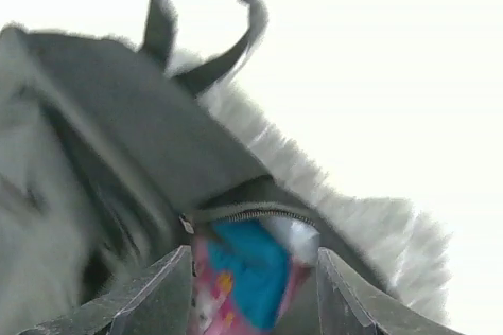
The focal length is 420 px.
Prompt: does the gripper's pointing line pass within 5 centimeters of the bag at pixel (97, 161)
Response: No

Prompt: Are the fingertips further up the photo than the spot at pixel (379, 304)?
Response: Yes

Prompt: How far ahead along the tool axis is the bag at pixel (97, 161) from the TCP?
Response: 9.5 centimeters

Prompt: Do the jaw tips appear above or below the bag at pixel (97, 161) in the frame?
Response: Below

